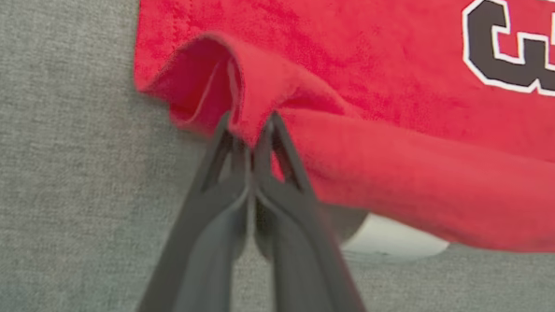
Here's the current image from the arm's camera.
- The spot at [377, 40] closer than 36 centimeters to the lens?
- Yes.
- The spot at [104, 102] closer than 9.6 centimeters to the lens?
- No.
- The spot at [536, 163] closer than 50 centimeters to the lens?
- Yes.
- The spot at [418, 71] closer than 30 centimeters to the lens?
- Yes.
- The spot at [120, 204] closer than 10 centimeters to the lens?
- No.
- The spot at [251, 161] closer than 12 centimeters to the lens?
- Yes.
